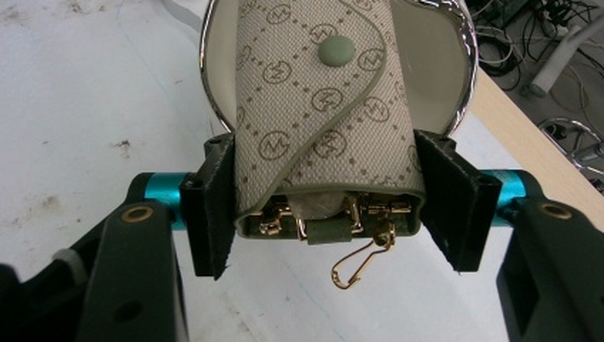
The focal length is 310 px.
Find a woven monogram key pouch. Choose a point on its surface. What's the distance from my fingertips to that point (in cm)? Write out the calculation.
Where the fingertips would meet: at (325, 194), depth ≈ 11.2 cm
Woven monogram key pouch: at (328, 173), depth ≈ 8.8 cm
Ahead = object depth − fingertip depth = 8.8 − 11.2 = -2.4 cm
Right of the fingertips ≈ -0.1 cm
Down from the fingertips ≈ -0.8 cm
Total distance = √(ahead² + right² + down²) = √((-2.4)² + (-0.1)² + (-0.8)²) = 2.5 cm
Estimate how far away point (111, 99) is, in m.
0.203
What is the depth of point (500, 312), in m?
0.205
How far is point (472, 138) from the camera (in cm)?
25.5
